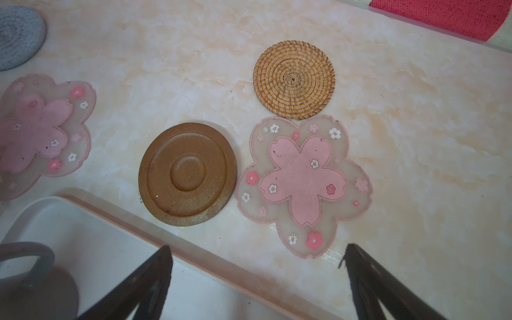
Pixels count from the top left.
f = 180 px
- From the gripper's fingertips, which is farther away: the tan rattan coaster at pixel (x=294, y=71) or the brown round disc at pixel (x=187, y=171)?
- The tan rattan coaster.
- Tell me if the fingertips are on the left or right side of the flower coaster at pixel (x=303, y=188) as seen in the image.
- Left.
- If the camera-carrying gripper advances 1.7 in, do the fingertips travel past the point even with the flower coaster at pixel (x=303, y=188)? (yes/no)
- No.
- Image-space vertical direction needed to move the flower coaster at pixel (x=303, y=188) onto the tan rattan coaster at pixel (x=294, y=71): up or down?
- Up.
